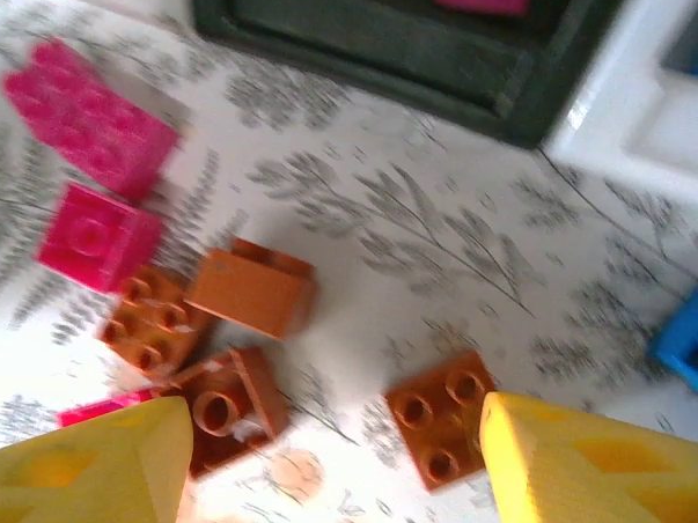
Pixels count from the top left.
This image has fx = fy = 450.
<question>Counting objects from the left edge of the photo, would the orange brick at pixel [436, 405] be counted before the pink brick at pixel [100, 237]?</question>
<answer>no</answer>
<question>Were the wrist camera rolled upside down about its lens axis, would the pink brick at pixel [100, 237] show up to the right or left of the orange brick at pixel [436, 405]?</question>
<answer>right</answer>
